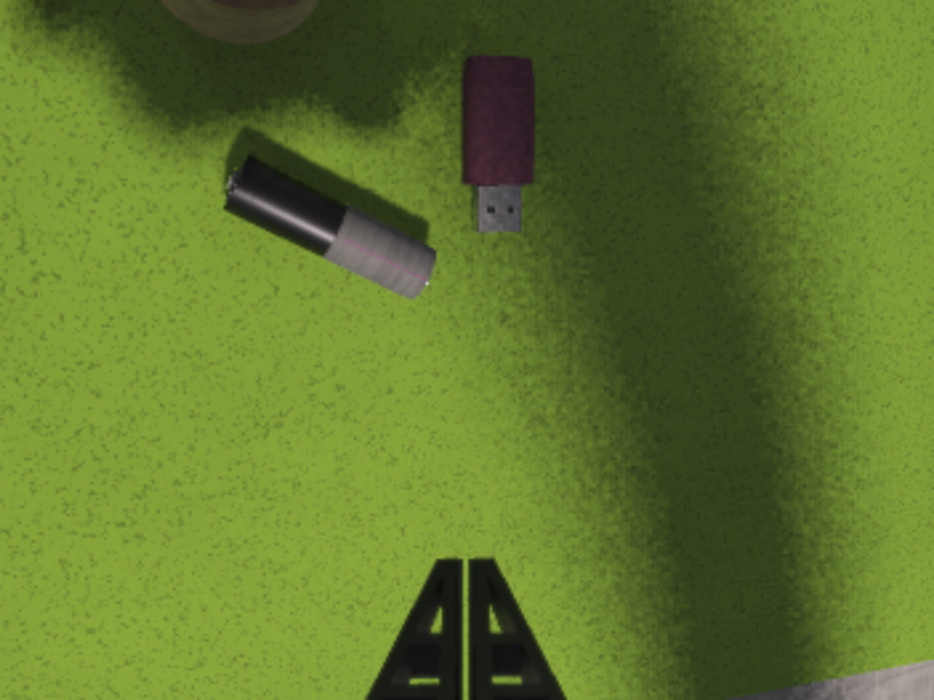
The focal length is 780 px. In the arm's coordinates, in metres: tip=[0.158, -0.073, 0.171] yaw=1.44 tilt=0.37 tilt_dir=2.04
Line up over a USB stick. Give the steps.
USB stick: pixel (498, 137)
Going straight down, the gripper lands at: (351, 391)
Gap right in the picture ≈ 0.037 m
Gap up in the picture ≈ 0.064 m
Picture right, in the arm's axes = (cos(yaw), sin(yaw)) = (cos(1.44), sin(1.44)) = (0.130, 0.991)
Picture up, in the arm's axes = (-sin(yaw), cos(yaw)) = (-0.991, 0.130)
Move = gap right × picture right + gap up × picture up = 0.037 × (0.130, 0.991) + 0.064 × (-0.991, 0.130) = (-0.059, 0.045) m
New position = tip + move = (0.158, -0.073) + (-0.059, 0.045) = (0.099, -0.028) m
Length of the move = √((-0.059)² + 0.045²) = 0.074 m
Lined up before moving (within 0.02 m)? 0.074 ≥ 0.02, so no
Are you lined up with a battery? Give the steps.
Battery: pixel (328, 227)
Going straight down, the gripper lands at: (351, 391)
Gap right in the picture ≈ -0.007 m
Gap up in the picture ≈ 0.043 m
Picture right, in the arm's axes = (cos(yaw), sin(yaw)) = (cos(1.44), sin(1.44)) = (0.130, 0.991)
Picture up, in the arm's axes = (-sin(yaw), cos(yaw)) = (-0.991, 0.130)
Move = gap right × picture right + gap up × picture up = -0.007 × (0.130, 0.991) + 0.043 × (-0.991, 0.130) = (-0.044, -0.001) m
New position = tip + move = (0.158, -0.073) + (-0.044, -0.001) = (0.114, -0.074) m
Length of the move = √((-0.044)² + (-0.001)²) = 0.044 m
Lined up (within 0.02 m)? 0.044 ≥ 0.02, so no
